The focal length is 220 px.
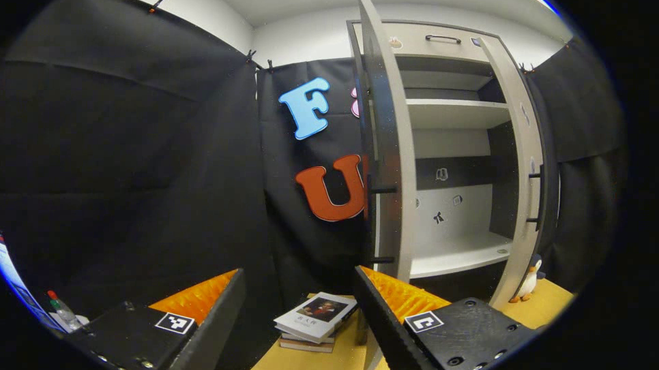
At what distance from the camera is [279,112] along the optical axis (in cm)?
101.6

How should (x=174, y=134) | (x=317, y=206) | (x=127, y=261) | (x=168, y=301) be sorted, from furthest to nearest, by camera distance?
1. (x=317, y=206)
2. (x=174, y=134)
3. (x=127, y=261)
4. (x=168, y=301)

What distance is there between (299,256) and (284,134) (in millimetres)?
694

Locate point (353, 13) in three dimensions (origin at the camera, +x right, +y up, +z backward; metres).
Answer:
(0.250, 1.552, -1.241)

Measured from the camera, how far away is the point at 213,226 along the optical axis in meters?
0.72

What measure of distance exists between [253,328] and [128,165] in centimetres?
97.7

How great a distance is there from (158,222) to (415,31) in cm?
96.6

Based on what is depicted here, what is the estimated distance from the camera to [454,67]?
1.546 ft

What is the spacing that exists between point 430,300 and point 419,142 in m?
0.67

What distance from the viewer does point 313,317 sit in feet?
1.96

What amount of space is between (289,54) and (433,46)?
1.24 metres

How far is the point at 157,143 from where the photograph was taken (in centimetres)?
50.2

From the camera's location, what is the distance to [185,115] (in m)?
0.59

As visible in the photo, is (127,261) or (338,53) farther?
(338,53)

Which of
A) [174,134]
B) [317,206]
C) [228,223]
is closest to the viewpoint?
[174,134]

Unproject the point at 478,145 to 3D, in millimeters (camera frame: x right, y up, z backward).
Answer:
(555, 154, -663)

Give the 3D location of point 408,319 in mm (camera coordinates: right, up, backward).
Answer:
(37, -68, -76)

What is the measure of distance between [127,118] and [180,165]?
0.26m

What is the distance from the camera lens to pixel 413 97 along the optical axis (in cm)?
67.3

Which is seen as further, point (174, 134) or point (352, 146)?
point (352, 146)

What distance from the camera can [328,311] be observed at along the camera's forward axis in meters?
0.64

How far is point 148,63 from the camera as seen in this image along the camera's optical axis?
1.296 ft
